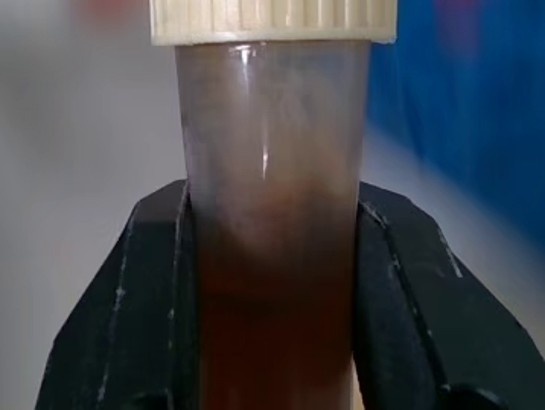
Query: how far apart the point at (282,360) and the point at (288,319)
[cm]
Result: Around 0.6 cm.
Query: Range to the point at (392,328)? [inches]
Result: 2.8 in or so.
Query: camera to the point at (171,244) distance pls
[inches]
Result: Estimated at 3.0 in.
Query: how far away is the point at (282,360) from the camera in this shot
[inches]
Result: I'd estimate 3.2 in.
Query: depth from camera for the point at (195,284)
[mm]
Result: It's roughly 79 mm from the lens.
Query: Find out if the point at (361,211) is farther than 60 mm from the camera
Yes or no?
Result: yes
